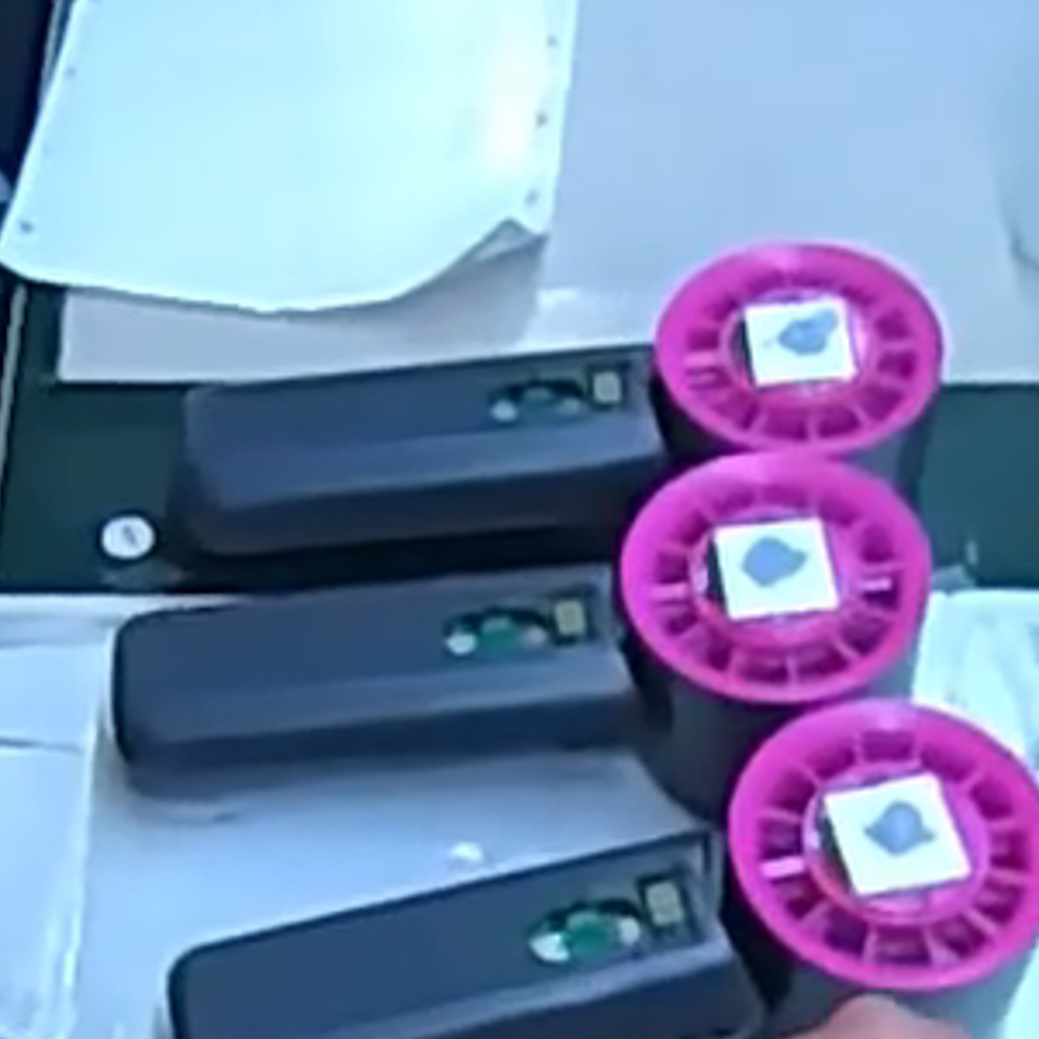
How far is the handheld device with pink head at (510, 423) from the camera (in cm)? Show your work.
Edge pixels: (173, 467), (946, 351)
Actual size ~ 16.4 cm
Size in the image = sqrt((946 - 173)**2 + (467 - 351)**2) = 782 px
Focal length ~ 2400 px
Distance = focal length * actual size / size in the image = 2400 * 16.4 / 782 = 50.3 cm
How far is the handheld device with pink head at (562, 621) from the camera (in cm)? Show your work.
Edge pixels: (122, 749), (926, 534)
Actual size ~ 16.2 cm
Size in the image = sqrt((926 - 122)**2 + (749 - 534)**2) = 832 px
Distance = focal length * actual size / size in the image = 2400 * 16.2 / 832 = 46.7 cm
